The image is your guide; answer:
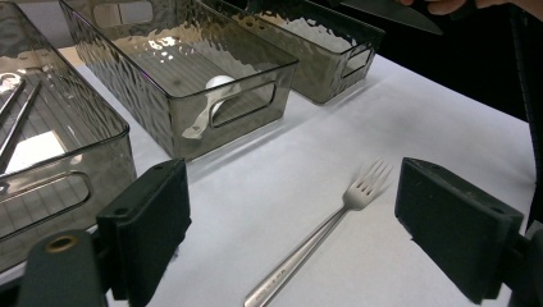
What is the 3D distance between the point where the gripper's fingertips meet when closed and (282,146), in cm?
19.8

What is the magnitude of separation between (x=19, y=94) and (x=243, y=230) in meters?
0.288

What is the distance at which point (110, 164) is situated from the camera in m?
0.184

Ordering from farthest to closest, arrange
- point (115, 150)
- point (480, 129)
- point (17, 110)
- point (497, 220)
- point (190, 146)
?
point (480, 129) > point (17, 110) > point (190, 146) > point (115, 150) > point (497, 220)

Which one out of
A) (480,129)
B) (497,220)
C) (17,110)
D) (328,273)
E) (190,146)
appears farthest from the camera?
(480,129)

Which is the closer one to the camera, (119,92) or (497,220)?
(497,220)

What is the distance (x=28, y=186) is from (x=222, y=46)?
0.293 metres

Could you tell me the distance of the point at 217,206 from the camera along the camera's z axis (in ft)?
0.791

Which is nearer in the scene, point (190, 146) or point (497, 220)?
point (497, 220)

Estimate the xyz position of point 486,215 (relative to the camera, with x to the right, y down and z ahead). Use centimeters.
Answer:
(5.1, 1.5, 6.5)

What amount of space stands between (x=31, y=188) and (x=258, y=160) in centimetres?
18.1

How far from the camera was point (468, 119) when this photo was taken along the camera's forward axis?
0.433 meters

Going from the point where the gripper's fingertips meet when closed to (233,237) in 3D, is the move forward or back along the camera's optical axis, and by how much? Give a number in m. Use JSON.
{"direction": "forward", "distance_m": 0.110}

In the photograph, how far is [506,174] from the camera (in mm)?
347

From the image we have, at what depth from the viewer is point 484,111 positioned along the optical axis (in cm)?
46.3

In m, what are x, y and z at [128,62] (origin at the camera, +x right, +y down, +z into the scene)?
(-0.126, -0.081, 0.244)

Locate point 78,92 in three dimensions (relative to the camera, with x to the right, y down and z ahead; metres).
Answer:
(-0.167, -0.053, 0.239)

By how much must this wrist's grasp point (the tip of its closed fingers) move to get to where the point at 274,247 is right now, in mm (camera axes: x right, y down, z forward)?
(-7, 68, 110)

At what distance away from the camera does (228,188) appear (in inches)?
10.13

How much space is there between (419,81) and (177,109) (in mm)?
460

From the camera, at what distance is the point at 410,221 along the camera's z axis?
0.299 ft

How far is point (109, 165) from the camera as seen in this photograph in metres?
0.184

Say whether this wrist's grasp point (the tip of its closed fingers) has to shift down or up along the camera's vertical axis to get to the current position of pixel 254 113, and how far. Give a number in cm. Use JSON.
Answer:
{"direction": "up", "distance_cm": 5.1}

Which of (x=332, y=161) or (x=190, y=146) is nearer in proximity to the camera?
(x=190, y=146)

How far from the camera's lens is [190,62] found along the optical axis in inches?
15.99

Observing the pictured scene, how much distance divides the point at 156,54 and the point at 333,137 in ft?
0.930
